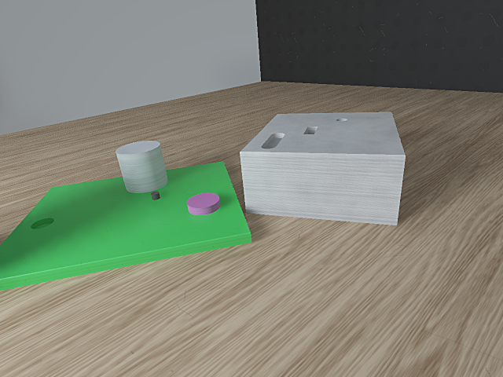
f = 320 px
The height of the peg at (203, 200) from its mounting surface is 0.3 inches.
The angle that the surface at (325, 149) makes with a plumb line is 89°.
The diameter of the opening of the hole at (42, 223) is 0.8 inches.
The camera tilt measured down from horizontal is 25°.
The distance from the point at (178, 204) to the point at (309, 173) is 5.1 inches.
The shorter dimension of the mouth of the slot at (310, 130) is 0.4 inches.
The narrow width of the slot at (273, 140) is 0.5 inches.
